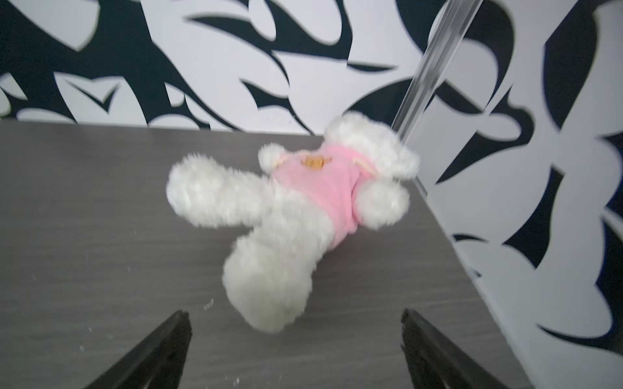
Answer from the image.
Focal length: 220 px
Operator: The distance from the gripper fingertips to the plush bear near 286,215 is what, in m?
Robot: About 0.112 m.
